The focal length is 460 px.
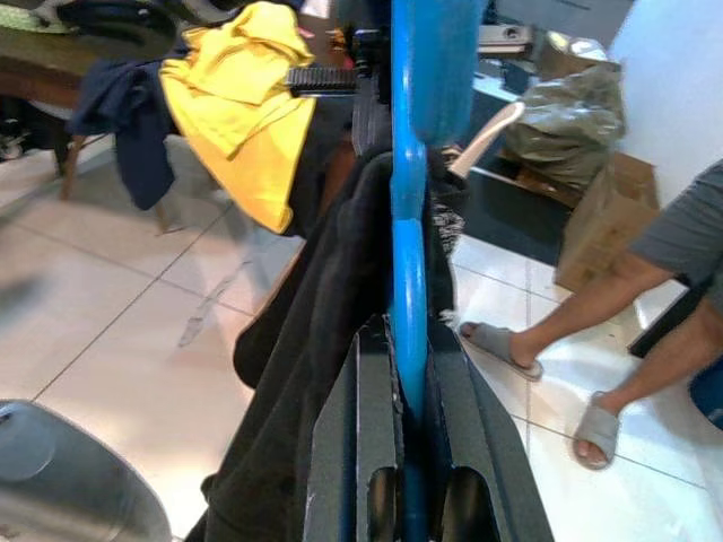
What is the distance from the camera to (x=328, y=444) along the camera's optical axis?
0.230ft

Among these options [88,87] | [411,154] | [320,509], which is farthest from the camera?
[88,87]

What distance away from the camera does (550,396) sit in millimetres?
1243

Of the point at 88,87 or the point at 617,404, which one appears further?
the point at 617,404

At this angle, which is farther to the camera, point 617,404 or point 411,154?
point 617,404

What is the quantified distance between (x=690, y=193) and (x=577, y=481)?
717 mm

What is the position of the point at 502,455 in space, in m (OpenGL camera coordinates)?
(0.021, -0.029, -0.068)

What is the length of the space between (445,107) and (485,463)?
5.8 centimetres

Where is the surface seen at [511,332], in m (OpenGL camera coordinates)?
(0.421, -0.187, -1.264)

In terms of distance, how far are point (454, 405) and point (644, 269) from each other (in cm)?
115.0

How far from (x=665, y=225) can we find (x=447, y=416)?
1.163 m

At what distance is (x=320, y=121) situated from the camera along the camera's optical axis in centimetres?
73.9

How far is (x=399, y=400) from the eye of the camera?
0.250 feet

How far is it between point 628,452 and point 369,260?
4.488 ft

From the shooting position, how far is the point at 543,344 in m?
1.182

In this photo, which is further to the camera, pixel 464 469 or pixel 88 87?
pixel 88 87

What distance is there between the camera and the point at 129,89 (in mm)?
715

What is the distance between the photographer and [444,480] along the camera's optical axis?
6.8 centimetres

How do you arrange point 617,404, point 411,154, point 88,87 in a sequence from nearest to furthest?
point 411,154 → point 88,87 → point 617,404

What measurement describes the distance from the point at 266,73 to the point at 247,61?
0.122 ft

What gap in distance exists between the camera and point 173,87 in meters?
0.726

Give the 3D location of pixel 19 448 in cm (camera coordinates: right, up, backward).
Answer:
(-21.6, -11.6, -28.6)

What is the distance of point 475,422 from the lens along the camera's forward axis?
71 millimetres
